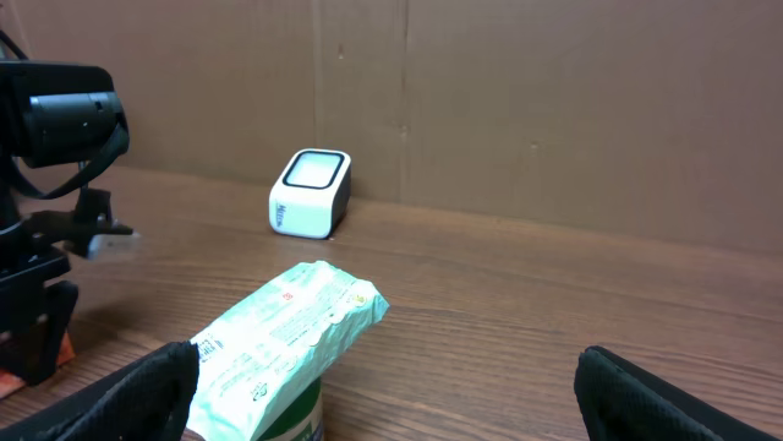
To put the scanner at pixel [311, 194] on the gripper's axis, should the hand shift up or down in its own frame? down
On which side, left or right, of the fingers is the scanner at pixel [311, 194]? left
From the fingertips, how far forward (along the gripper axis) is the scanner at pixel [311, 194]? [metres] 0.411
